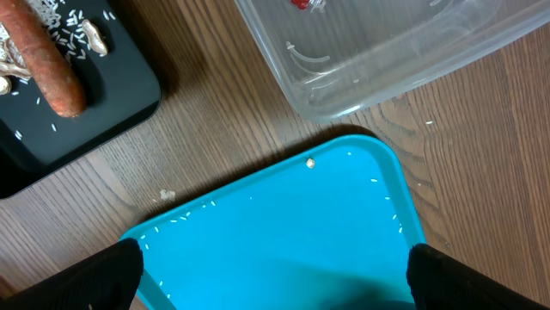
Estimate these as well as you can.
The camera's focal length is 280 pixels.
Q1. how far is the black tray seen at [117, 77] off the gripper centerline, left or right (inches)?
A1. 5.4 in left.

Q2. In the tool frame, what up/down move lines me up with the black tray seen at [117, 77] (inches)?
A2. 1.1 in up.

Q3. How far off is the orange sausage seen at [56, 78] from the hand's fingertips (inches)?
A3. 9.0 in.

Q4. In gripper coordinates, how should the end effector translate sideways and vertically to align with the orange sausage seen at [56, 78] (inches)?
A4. 6.8 in left / 1.2 in up.

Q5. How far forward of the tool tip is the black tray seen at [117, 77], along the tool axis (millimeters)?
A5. 174 mm.

